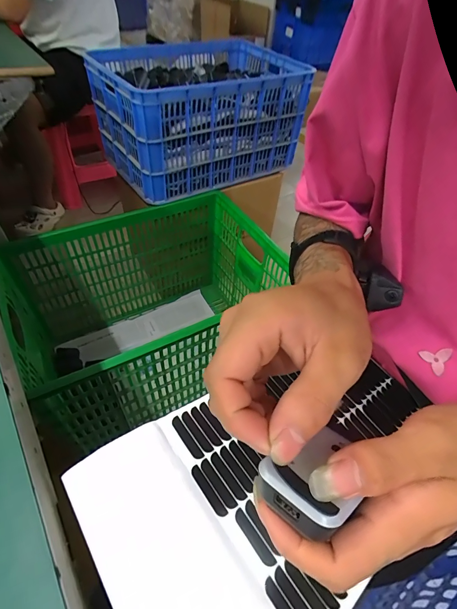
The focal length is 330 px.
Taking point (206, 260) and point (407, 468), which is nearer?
point (407, 468)

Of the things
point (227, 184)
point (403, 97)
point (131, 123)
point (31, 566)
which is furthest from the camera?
point (227, 184)

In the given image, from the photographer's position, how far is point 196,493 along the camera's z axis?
22.5 cm

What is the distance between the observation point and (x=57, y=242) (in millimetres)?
869

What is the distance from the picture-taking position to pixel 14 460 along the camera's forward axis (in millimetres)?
202

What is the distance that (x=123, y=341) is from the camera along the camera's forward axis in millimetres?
1109

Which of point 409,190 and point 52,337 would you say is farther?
point 52,337

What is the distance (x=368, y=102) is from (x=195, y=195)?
0.796 meters

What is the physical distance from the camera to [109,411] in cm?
77.3

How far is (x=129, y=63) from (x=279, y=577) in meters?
1.166

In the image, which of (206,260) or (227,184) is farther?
(206,260)

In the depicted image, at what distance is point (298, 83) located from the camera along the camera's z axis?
962mm

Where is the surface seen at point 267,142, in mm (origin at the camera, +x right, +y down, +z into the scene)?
(123, -513, 1044)

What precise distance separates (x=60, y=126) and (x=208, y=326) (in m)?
1.179

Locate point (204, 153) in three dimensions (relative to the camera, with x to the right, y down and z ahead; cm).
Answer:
(-6.9, -43.0, 93.9)

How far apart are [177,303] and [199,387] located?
1.371 feet

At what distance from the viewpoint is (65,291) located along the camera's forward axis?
100.0 centimetres

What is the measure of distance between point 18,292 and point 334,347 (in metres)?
0.993

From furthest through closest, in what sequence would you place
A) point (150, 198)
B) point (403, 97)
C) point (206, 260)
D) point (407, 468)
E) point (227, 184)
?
point (206, 260), point (227, 184), point (150, 198), point (403, 97), point (407, 468)

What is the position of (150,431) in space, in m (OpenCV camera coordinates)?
(-0.058, 0.095, 0.248)

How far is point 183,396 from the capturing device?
0.891m

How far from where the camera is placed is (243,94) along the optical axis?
0.886m

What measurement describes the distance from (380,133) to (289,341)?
0.675 ft
